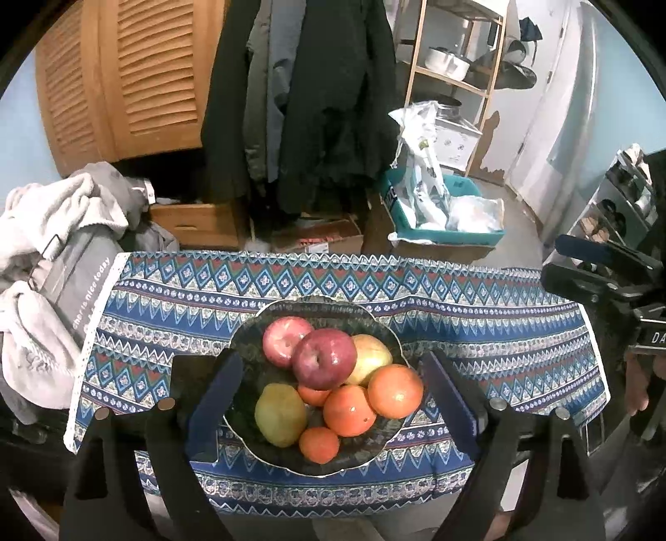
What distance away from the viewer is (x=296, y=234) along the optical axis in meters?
0.841

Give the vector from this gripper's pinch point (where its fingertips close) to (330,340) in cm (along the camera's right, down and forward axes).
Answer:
(-0.1, 2.8, 13.1)

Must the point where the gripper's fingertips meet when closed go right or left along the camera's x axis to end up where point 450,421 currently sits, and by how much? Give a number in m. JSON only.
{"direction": "right", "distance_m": 0.046}

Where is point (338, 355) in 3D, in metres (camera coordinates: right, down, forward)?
(0.008, 0.078, 0.258)

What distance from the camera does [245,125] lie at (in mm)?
459

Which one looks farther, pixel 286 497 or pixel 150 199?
pixel 150 199

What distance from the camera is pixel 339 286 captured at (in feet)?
1.395

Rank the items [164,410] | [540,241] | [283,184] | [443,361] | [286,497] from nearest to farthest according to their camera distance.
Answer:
[164,410] → [443,361] → [286,497] → [283,184] → [540,241]

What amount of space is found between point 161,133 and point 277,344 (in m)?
0.658

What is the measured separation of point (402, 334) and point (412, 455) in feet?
0.602

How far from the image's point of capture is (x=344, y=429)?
10.19 inches

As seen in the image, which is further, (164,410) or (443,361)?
(443,361)

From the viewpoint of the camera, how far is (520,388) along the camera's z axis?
1.127 ft

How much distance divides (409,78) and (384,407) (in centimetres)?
81.5

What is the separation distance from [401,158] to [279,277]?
51.5 centimetres

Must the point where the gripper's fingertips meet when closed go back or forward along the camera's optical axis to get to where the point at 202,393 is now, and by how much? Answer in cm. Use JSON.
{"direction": "back", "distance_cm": 5.4}

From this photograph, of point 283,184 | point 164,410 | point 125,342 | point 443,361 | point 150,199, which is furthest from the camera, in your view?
point 150,199

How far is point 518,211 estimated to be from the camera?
1.455 metres

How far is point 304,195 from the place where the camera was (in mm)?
574

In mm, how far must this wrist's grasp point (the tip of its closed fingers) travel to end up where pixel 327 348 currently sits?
133

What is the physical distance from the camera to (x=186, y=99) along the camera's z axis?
1.448 feet

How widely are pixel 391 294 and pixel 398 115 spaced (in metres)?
0.384

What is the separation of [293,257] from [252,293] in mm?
93

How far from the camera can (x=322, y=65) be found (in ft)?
1.193

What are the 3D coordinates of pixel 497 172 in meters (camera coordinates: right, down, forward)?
(1.311, -0.852, 1.569)

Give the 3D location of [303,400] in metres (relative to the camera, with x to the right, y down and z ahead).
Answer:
(-0.035, 0.149, 0.291)

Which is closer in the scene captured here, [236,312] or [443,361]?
[443,361]
